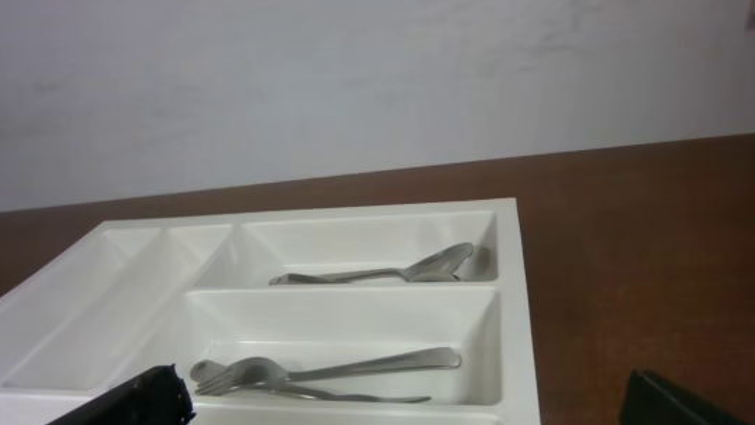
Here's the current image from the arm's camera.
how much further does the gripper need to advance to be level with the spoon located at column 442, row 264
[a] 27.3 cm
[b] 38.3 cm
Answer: [a]
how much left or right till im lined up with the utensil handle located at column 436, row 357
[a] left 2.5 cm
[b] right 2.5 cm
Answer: [b]
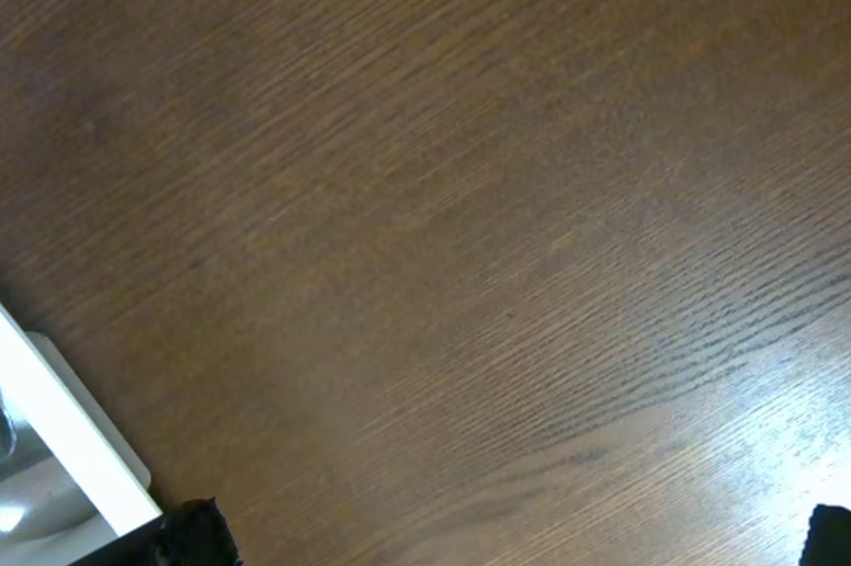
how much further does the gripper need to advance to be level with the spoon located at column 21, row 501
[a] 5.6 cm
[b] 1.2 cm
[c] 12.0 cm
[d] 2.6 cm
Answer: [c]
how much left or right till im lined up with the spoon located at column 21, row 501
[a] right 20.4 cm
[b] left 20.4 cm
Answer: [b]
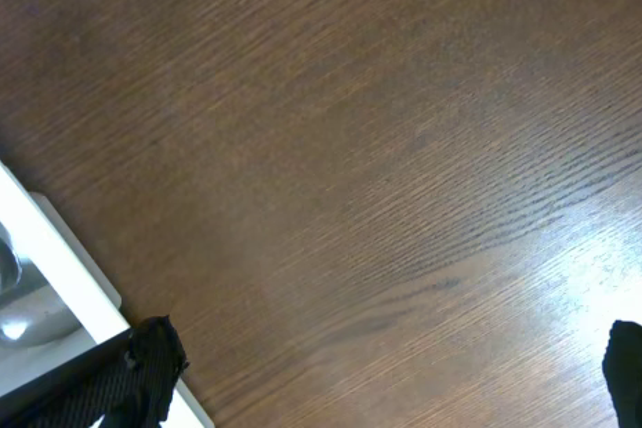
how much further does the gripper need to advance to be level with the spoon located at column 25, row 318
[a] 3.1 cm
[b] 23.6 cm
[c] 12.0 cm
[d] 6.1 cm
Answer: [c]
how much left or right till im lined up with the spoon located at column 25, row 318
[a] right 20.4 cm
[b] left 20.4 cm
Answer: [b]
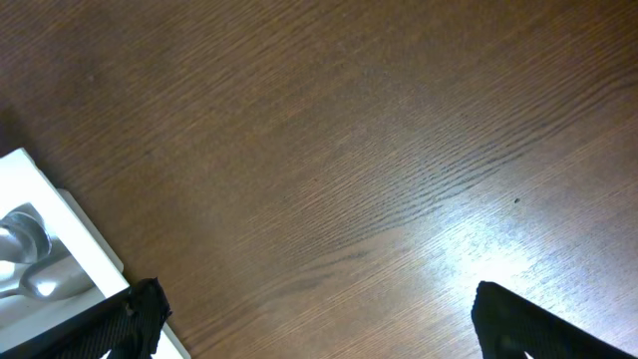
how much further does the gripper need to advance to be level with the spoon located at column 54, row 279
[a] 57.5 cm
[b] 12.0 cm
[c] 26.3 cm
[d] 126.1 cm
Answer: [b]
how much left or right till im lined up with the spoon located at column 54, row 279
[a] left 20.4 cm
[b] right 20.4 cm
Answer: [a]
